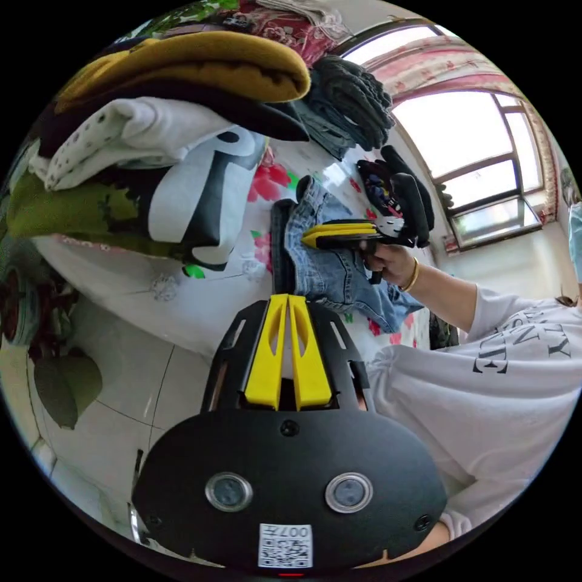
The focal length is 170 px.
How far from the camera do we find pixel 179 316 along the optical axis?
0.16m

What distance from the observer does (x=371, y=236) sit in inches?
9.37

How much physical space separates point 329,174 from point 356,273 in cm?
35.8

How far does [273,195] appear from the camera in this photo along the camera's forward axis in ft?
0.92

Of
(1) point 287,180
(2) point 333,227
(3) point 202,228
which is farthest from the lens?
(1) point 287,180

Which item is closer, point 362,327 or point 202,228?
point 202,228

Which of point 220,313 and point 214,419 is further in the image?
point 220,313

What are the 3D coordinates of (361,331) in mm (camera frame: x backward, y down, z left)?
(-361, 79, -153)

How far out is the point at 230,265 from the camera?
209 millimetres

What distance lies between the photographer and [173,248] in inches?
4.10

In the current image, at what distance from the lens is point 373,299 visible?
14.08 inches

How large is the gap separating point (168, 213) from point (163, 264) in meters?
0.11

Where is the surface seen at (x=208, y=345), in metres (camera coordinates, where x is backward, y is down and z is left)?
(-0.183, 0.059, 0.099)

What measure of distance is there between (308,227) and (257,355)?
0.855 feet

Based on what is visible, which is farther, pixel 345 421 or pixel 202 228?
pixel 202 228

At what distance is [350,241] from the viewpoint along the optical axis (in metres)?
0.25

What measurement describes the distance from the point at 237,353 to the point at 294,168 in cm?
41.6

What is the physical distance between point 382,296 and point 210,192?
443 millimetres

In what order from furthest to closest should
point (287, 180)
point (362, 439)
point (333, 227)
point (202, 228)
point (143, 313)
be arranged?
point (287, 180) > point (333, 227) > point (143, 313) > point (202, 228) > point (362, 439)

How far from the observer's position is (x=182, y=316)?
0.17m

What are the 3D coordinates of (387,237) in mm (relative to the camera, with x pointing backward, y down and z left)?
(-232, -91, -146)

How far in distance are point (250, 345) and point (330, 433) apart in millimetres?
54

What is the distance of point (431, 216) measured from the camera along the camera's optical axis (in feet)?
1.86
